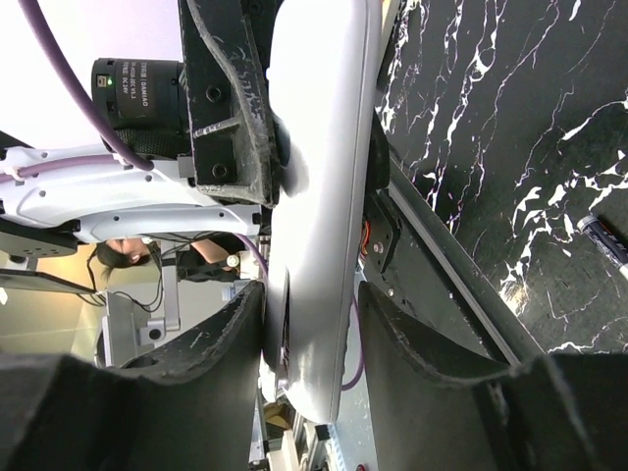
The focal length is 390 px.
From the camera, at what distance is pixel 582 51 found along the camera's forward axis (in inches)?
8.50

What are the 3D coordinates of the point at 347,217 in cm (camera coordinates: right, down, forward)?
(0.7, -0.6, 9.6)

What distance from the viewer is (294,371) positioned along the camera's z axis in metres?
0.127

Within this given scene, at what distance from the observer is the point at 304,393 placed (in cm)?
13.1

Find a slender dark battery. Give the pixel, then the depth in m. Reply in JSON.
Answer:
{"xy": [606, 238], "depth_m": 0.201}

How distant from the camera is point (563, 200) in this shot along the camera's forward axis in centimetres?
23.2

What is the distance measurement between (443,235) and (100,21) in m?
0.593

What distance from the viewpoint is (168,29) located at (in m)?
0.592

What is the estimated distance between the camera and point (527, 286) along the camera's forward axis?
0.263m

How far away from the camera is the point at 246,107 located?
9.9 centimetres

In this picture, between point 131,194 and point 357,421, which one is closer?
point 131,194

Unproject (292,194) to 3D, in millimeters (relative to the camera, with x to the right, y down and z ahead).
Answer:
(-6, -12, 99)

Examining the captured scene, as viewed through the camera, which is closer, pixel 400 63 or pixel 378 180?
pixel 378 180

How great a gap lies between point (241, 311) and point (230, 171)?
70 mm

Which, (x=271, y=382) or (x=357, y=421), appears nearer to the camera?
(x=271, y=382)

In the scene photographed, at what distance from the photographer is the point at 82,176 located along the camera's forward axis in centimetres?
31.4

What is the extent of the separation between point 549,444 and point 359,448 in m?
0.629

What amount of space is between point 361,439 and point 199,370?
23.05 inches
